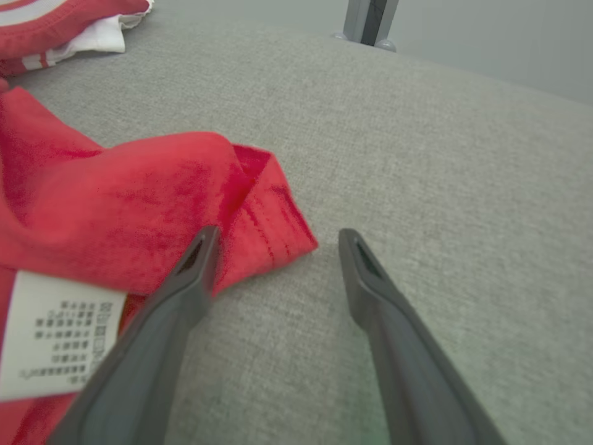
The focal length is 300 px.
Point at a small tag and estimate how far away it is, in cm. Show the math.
Location: (65, 313)
Edges: (48, 395), (71, 280)
Size in the image = √((71 - 48)² + (395 - 280)²) = 117 px
Real size ≈ 2.7 cm
Depth = focal length × real size / size in the image = 300 × 2.7 / 117 = 6.9 cm
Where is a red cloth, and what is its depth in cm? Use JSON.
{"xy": [78, 217], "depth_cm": 7.7}
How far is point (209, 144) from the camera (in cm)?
9.8
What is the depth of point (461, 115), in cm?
17.6
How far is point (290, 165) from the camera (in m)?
0.136
